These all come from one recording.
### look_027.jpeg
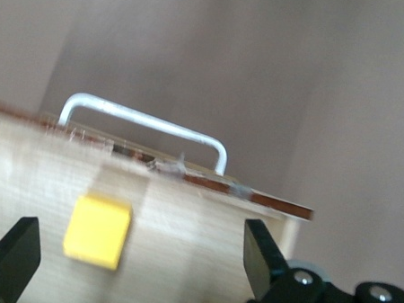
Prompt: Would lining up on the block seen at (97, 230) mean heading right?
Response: Nope

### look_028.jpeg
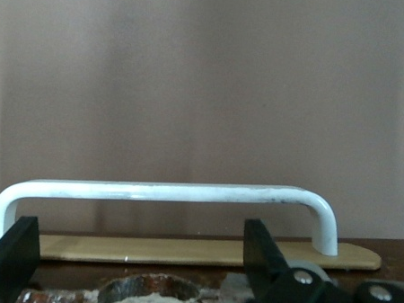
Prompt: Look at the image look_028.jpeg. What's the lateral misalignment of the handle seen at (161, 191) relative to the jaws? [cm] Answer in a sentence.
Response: Compared with the fingertips, the handle seen at (161, 191) sits off to the side by 0.9 centimetres to the right.

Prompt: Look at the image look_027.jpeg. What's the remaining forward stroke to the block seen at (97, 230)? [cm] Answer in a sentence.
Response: The along-axis distance from the fingertips to the block seen at (97, 230) works out to 14.3 centimetres.

